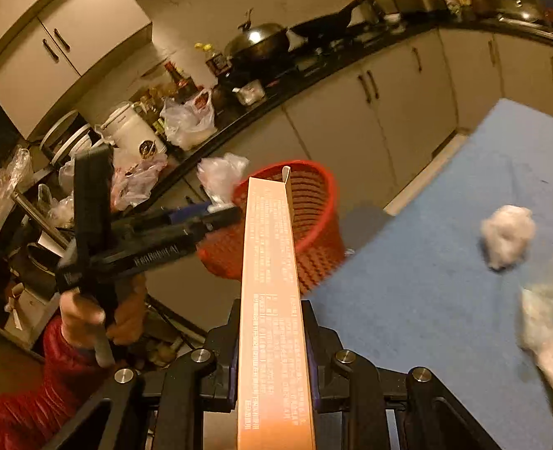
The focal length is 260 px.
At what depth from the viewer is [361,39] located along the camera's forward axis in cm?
92.0

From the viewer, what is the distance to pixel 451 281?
20.2 centimetres

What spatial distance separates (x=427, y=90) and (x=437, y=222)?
1.223 m

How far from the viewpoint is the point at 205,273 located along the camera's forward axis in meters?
0.917

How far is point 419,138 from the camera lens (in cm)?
115.6

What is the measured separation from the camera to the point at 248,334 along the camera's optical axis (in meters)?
0.085

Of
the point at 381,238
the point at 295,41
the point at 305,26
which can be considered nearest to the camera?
the point at 381,238

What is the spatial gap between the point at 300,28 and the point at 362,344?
1.233m

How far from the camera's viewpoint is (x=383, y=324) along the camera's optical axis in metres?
0.211

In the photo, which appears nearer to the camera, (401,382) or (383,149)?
(401,382)

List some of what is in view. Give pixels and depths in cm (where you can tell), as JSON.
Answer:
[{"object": "long orange box", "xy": [272, 307], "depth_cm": 9.5}, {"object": "crumpled wad", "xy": [508, 241]}]

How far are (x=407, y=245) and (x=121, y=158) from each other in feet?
2.774

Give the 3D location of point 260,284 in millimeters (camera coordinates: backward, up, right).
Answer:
(-104, -25, -7)

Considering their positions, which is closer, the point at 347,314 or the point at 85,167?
the point at 85,167

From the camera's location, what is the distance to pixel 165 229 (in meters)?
0.189

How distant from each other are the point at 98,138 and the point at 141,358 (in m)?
1.102

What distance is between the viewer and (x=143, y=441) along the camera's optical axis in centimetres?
4.5

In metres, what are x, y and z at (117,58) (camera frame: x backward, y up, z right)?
(-0.737, 0.713, -0.651)
